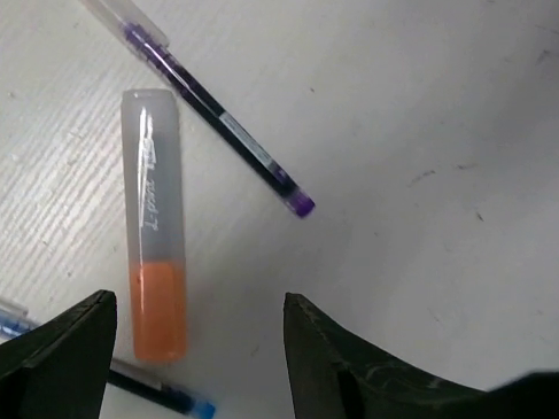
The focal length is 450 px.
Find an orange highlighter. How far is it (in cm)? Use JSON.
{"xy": [149, 116], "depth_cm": 18.8}
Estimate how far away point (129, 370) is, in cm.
20.6
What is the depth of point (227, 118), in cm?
19.7
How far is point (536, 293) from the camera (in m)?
0.23
